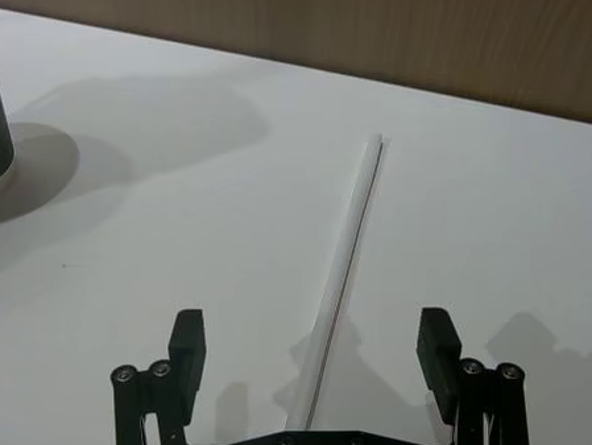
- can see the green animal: no
- closest to lens, the spot at (400, 132) or the spot at (203, 34): the spot at (400, 132)
- pixel of the table: (541, 229)
